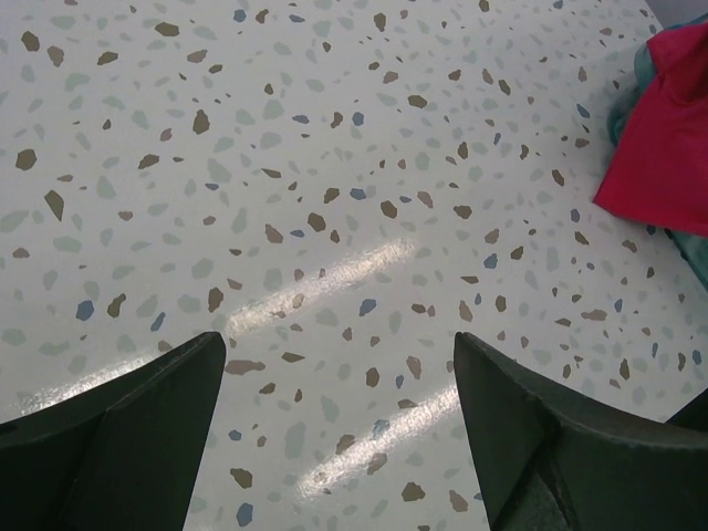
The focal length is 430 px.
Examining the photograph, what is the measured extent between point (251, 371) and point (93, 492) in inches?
10.92

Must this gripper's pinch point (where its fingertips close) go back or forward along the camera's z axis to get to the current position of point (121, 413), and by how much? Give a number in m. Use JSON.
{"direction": "back", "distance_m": 0.066}

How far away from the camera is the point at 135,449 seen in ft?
0.29

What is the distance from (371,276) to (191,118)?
0.706 ft

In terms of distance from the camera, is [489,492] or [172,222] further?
[172,222]

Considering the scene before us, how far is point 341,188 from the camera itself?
1.327 feet

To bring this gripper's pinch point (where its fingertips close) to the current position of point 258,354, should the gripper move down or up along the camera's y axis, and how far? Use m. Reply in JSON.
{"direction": "down", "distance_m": 0.045}

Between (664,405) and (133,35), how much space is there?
0.62 metres

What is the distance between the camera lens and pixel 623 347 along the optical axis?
0.43 meters

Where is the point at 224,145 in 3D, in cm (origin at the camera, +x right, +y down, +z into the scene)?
(-12.4, -11.2, 38.8)

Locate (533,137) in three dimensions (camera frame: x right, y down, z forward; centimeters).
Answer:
(19.2, -14.6, 47.7)

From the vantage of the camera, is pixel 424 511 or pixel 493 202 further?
pixel 493 202

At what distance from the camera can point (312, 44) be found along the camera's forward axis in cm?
43.8

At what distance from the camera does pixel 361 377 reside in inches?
14.35

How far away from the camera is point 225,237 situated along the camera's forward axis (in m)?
0.37

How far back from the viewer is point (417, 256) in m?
0.41

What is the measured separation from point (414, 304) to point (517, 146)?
0.22 metres

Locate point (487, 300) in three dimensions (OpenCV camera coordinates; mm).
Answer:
(120, 30, 411)

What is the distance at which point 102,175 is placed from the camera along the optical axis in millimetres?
356

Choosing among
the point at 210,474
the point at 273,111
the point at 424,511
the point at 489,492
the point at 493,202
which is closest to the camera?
the point at 489,492

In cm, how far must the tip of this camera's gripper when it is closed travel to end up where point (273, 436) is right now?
22.5

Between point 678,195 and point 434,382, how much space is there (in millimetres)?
308

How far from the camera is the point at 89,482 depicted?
73 millimetres

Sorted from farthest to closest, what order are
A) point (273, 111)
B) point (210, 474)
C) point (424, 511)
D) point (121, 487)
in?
1. point (273, 111)
2. point (424, 511)
3. point (210, 474)
4. point (121, 487)

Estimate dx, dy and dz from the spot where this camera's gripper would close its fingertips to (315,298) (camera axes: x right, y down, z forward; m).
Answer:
(-0.031, 0.001, 0.224)

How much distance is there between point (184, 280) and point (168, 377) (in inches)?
10.51

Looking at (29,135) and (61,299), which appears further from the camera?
(29,135)
